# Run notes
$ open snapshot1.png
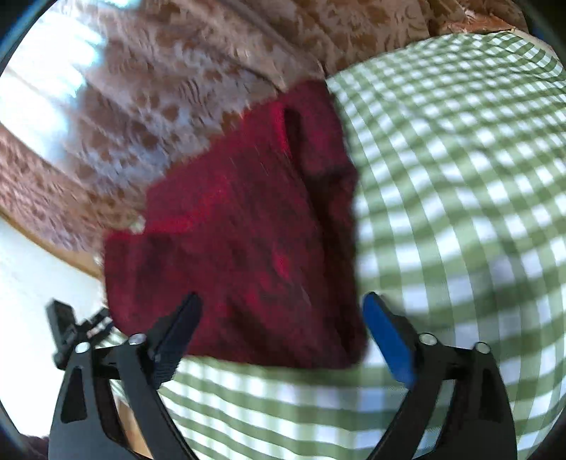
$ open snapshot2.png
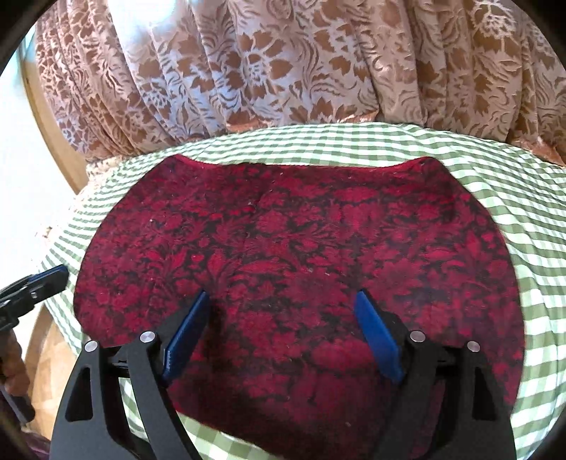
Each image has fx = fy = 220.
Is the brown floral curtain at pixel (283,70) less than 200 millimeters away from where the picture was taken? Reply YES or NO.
NO
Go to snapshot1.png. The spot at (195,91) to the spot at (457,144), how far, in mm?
I get 461 millimeters.
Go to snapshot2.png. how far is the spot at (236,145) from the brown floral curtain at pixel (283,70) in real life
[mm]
That's roughly 190 millimeters.
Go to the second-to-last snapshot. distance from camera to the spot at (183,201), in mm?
278 millimeters or so.
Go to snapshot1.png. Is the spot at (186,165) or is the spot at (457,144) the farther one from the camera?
The spot at (186,165), I'd say.
